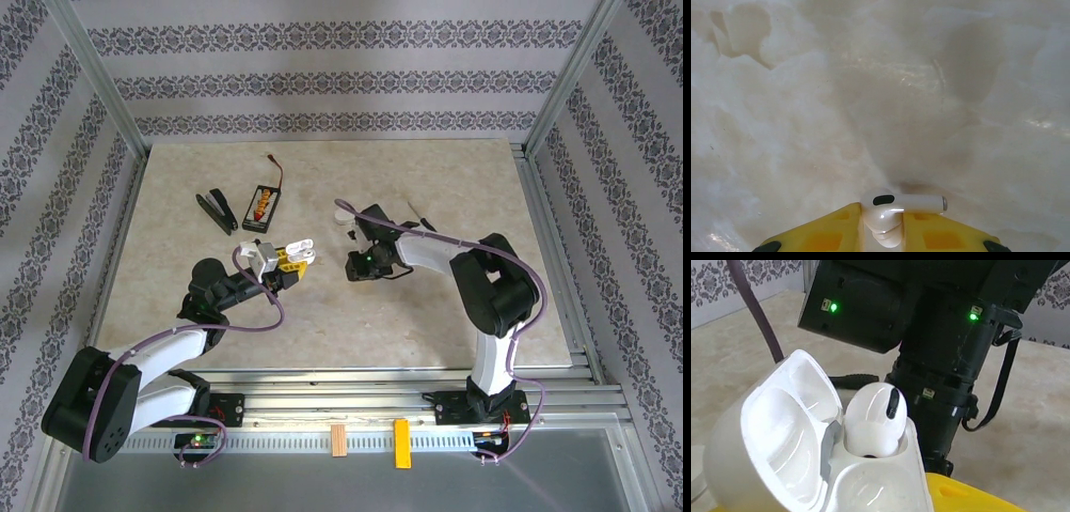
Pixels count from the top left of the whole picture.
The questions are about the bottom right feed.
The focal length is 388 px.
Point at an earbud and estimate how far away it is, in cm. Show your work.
Position in the image: (876, 416)
Endpoints: (844, 418), (906, 421)
Span in the image = √((906 - 844)² + (421 - 418)²) = 62 px
Real span ≈ 1.5 cm
Depth = focal length · real span / span in the image = 388 · 1.5 / 62 = 9.4 cm
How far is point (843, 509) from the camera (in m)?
0.07
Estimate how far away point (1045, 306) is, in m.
0.71
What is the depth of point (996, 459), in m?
0.40
